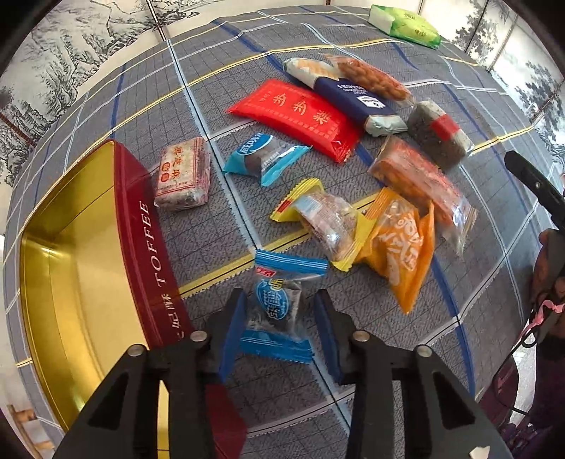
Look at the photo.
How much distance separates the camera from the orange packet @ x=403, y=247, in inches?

4.0 inches

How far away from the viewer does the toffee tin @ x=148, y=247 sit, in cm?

11.4 centimeters

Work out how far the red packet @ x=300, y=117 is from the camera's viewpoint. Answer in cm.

15.0 centimeters

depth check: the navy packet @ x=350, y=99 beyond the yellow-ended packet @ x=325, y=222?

Yep

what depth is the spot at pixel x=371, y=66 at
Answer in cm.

14.4 centimeters

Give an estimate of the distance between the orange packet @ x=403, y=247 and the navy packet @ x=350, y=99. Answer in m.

0.118 meters

